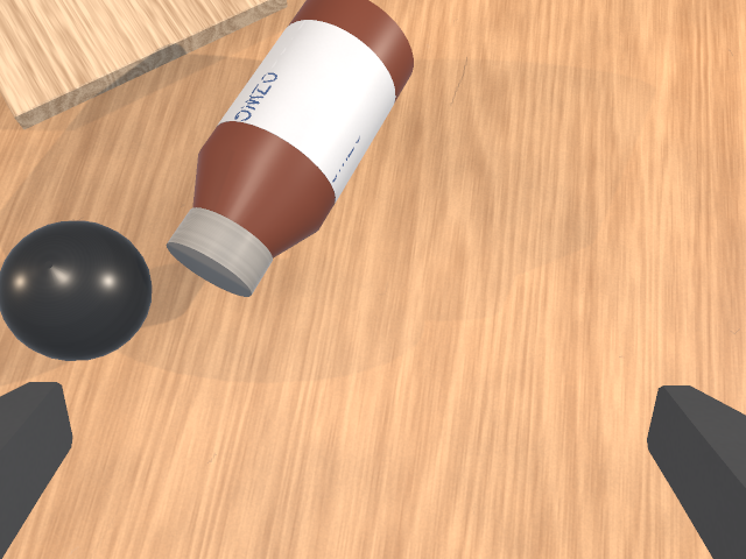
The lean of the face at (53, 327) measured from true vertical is 40°.
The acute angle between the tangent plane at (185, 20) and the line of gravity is 90°.
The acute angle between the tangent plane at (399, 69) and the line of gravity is 21°.
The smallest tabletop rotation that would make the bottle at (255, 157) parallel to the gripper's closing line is 63°.
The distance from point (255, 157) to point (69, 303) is 7 cm.
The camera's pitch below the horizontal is 69°.
